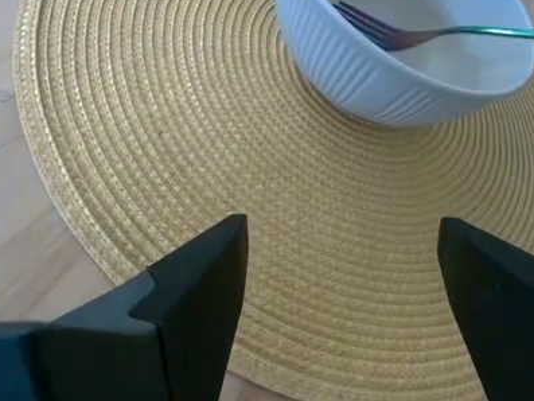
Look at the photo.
- In a left-to-right scan of the image, is the white ribbed bowl at (377, 82) met after or before the midpoint?
- after
- When the white ribbed bowl at (377, 82) is dragged toward the photo's centre, which side of it leads, left or right?
- left
- If this photo were mirrored left to right, would the fork at (414, 37) end up on the left half?
- yes
